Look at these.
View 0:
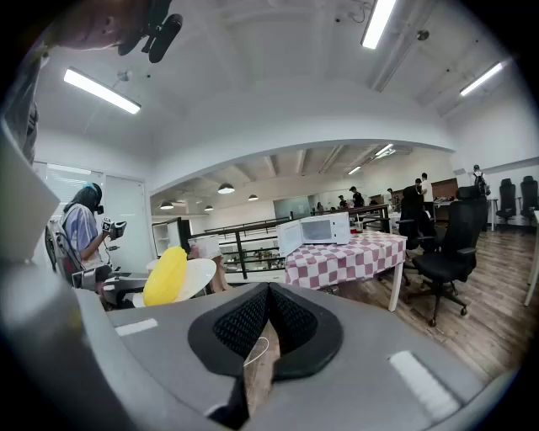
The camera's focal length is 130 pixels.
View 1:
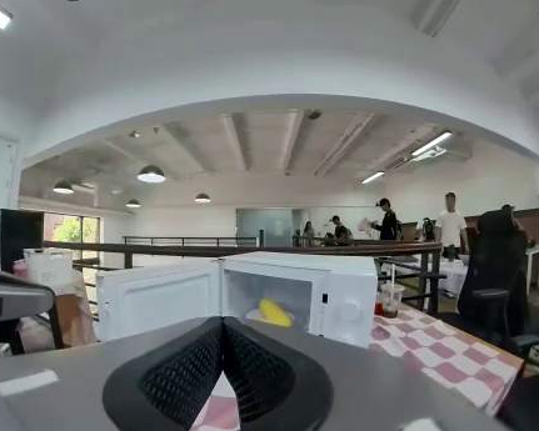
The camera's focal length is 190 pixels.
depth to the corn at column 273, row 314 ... 0.54 metres
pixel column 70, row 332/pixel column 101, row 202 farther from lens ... pixel column 101, row 202
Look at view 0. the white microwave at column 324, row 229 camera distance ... 1.08 metres
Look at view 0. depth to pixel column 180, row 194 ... 5.13 metres
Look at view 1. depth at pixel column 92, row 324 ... 0.97 metres
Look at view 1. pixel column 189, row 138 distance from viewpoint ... 4.09 metres
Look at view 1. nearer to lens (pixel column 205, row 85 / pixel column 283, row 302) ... pixel column 283, row 302
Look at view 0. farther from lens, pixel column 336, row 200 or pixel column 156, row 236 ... pixel column 336, row 200
